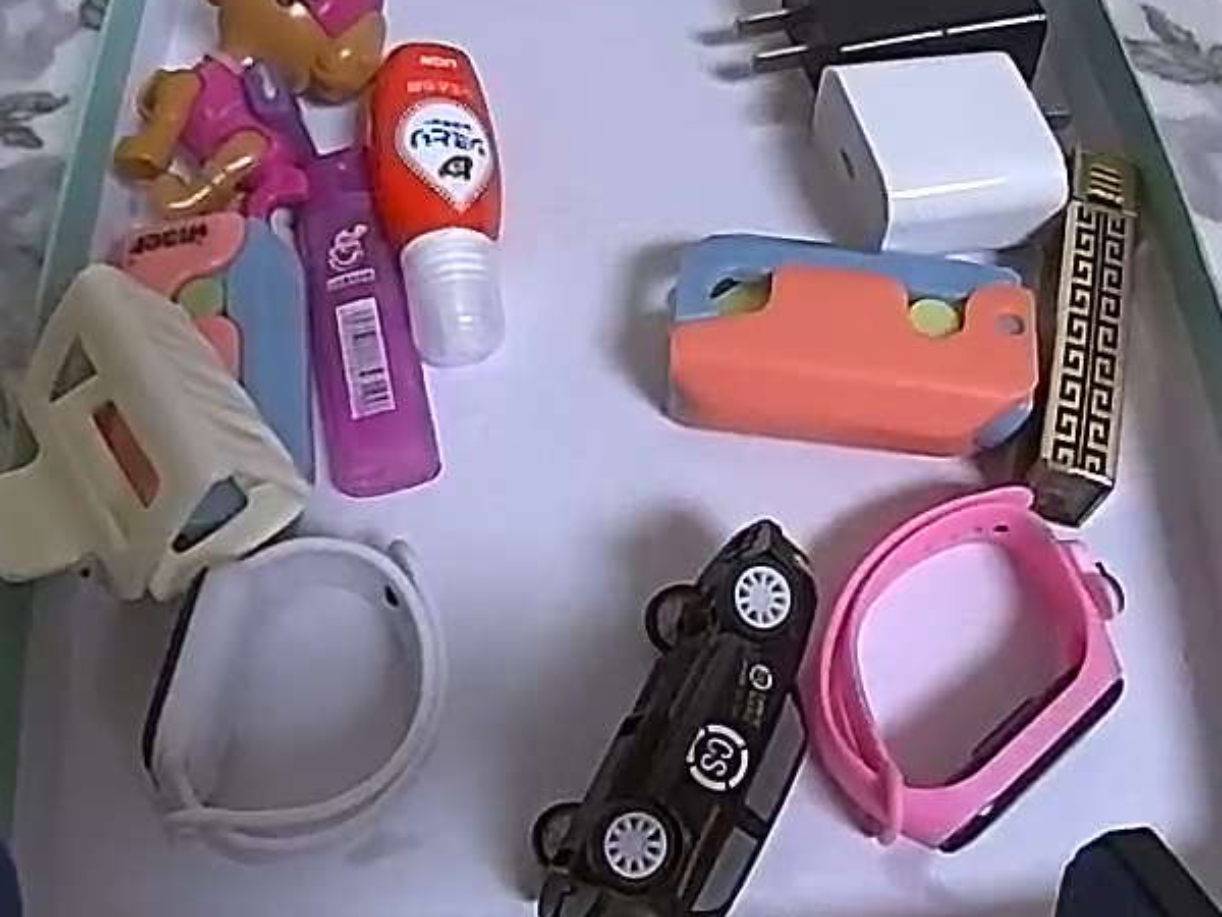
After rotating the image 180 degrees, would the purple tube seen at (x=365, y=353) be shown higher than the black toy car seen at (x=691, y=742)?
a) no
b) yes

a

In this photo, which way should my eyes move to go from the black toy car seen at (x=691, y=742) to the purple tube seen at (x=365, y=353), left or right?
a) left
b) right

a

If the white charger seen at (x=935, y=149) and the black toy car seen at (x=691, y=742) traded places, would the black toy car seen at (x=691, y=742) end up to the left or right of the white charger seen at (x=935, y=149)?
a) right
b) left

a

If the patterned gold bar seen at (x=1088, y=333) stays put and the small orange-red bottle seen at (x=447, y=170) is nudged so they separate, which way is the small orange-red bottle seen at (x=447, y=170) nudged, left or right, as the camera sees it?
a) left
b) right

a

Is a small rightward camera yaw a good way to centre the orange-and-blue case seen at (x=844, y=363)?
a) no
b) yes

b

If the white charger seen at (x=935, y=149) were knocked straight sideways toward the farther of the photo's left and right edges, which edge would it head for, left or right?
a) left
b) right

a

